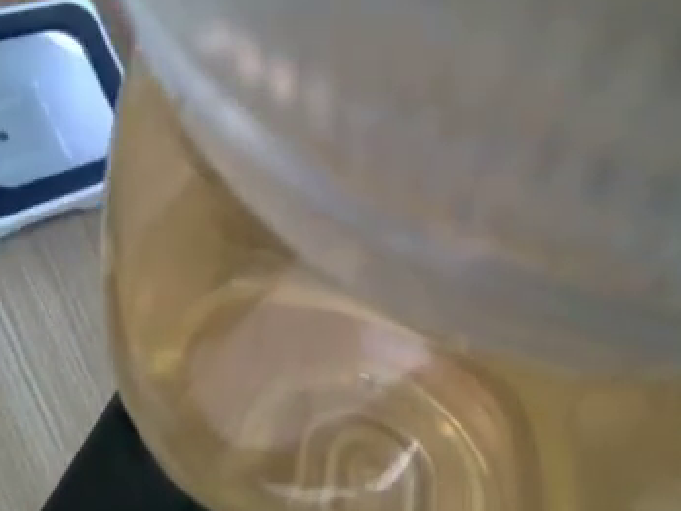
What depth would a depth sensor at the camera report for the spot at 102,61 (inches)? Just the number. 12.5
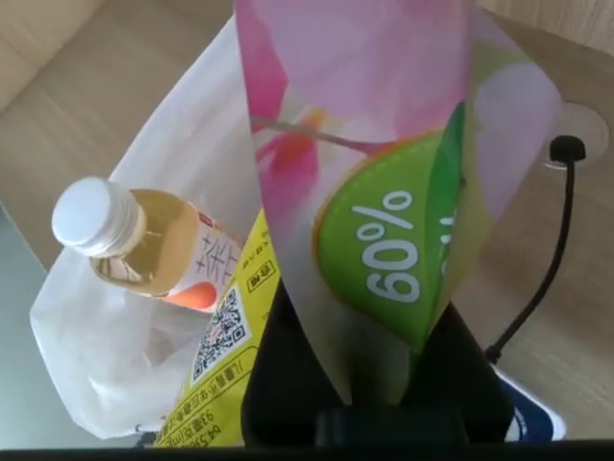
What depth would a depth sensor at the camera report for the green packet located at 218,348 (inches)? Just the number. 4.5
